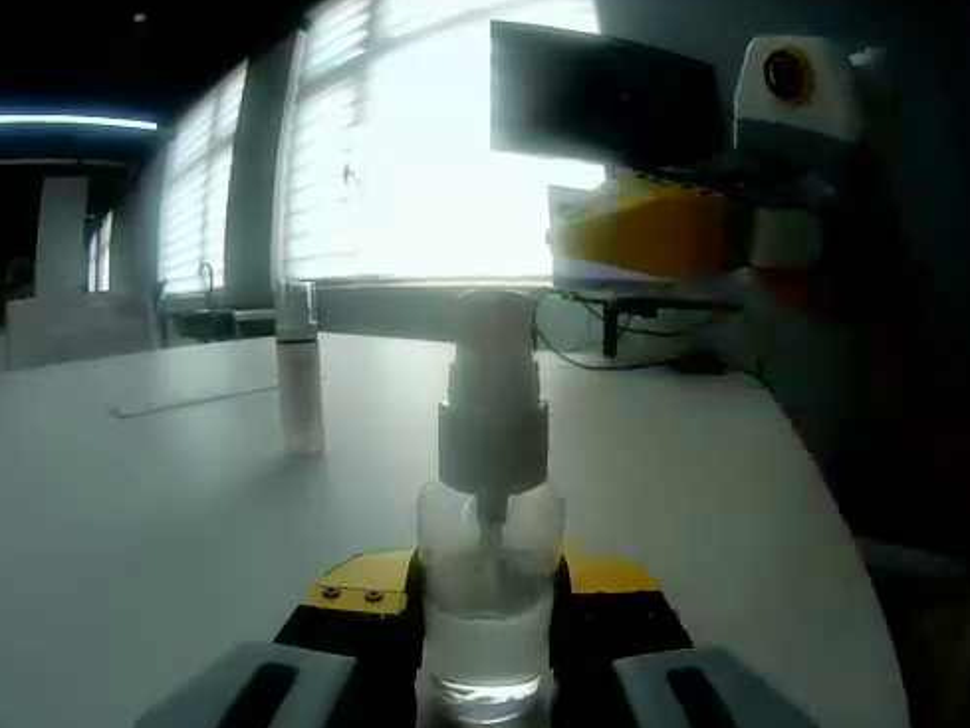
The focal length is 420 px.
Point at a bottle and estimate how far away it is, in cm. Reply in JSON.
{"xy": [490, 520], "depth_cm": 8.2}
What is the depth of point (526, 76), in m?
0.77
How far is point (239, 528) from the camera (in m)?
0.18
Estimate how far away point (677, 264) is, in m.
0.11
